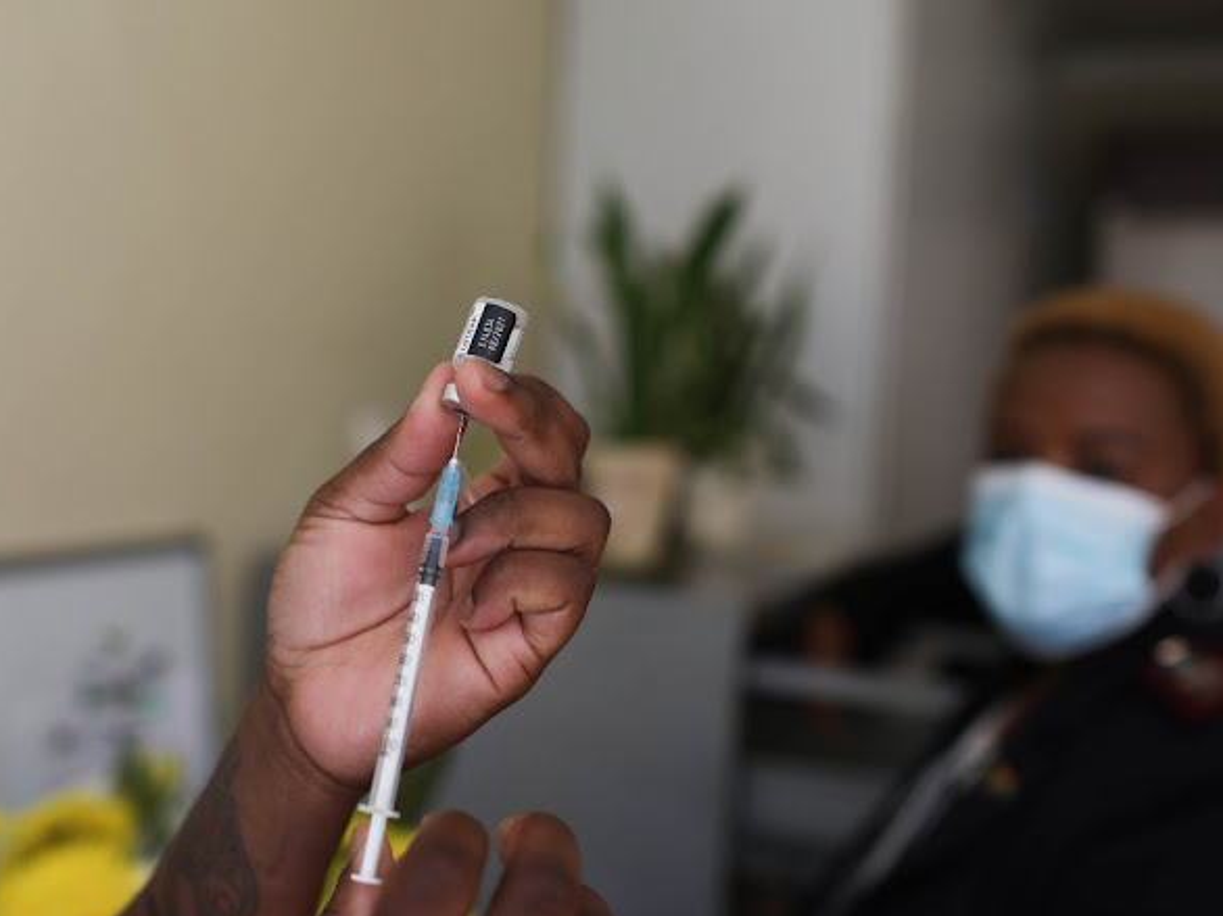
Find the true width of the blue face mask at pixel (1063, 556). Approximately 0.5 feet.
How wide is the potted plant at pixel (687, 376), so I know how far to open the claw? Approximately 0.7 feet.
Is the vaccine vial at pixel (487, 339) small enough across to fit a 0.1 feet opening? Yep.
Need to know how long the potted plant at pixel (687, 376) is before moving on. Approximately 1.1 feet.
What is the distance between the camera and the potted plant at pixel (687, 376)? Approximately 6.0 feet.
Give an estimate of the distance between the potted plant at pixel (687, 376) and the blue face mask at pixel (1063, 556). Approximately 1.8 feet.
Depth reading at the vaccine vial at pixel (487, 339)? Approximately 2.2 feet.
